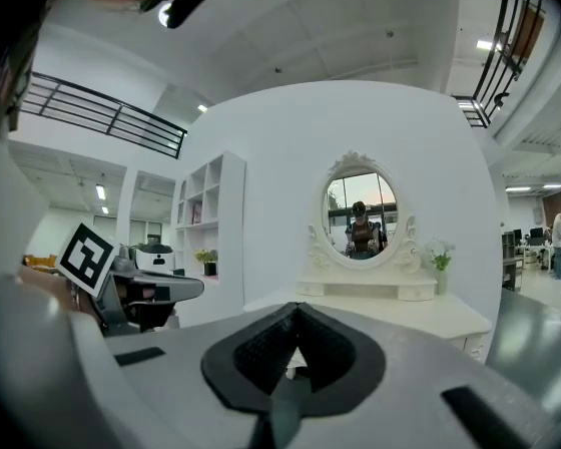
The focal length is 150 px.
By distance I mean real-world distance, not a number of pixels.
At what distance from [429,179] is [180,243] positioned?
240.1 centimetres

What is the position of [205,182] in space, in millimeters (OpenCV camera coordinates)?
(-760, -421, 1454)

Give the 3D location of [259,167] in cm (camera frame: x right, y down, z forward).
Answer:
(-19.8, -52.9, 137.6)

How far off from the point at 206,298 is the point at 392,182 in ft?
4.76

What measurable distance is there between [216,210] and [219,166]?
450mm

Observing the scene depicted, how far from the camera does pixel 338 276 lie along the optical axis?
81.8cm

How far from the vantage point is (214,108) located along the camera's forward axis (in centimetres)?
240.5

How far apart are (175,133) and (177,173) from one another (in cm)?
116.4

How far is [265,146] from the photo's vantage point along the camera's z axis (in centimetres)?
137.1

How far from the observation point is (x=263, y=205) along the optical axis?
1283mm

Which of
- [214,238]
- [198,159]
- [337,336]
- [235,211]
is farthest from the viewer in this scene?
[198,159]

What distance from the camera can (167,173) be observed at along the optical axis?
9.076 ft

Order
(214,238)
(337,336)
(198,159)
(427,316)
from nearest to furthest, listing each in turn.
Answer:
(337,336) < (427,316) < (214,238) < (198,159)

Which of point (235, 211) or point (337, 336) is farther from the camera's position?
point (235, 211)

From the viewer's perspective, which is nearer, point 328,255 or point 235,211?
point 328,255

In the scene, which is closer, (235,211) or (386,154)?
(386,154)

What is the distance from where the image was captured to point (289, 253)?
1079 mm

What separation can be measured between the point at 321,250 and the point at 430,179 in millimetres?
777

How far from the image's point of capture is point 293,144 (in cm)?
117.9

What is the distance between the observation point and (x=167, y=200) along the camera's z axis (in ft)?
13.05

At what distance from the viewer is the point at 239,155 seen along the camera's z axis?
5.251ft

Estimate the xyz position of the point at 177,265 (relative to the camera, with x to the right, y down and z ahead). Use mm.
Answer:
(-1322, 503, 1732)

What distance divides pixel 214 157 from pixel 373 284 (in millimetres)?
1681
